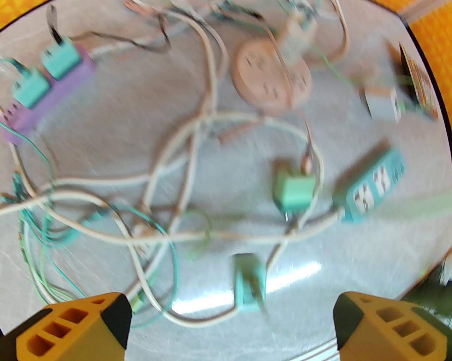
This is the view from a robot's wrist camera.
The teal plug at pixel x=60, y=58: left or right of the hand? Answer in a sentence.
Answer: To center on the teal plug at pixel x=60, y=58, the arm must translate left.
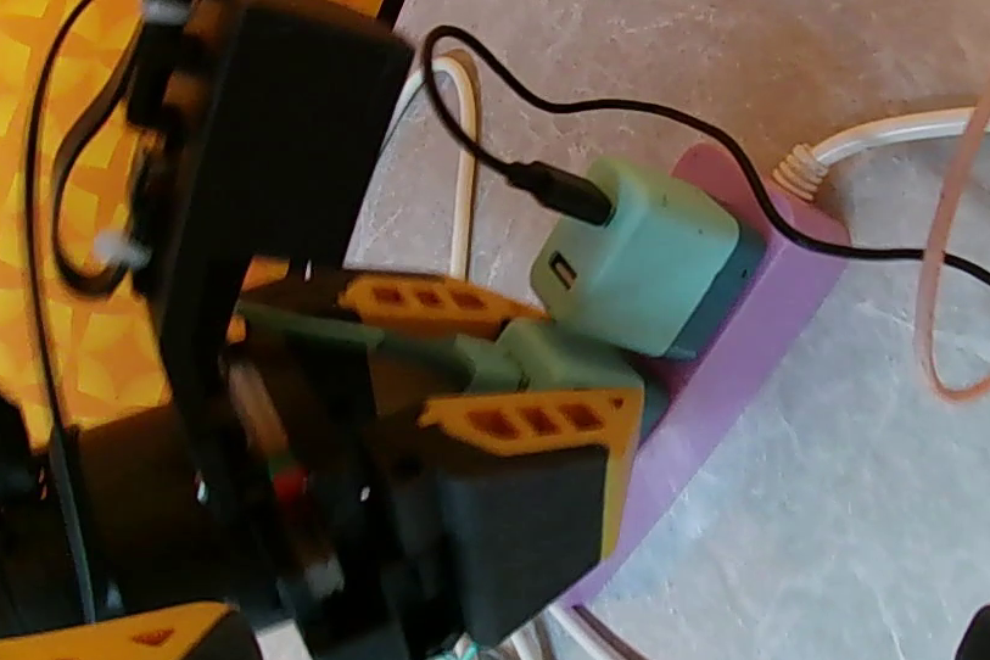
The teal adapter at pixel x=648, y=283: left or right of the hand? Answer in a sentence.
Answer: To center on the teal adapter at pixel x=648, y=283, the arm must translate right.
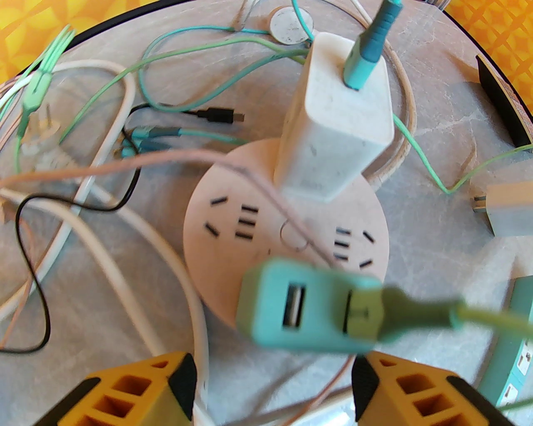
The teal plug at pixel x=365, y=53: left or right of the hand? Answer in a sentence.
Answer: To center on the teal plug at pixel x=365, y=53, the arm must translate right.
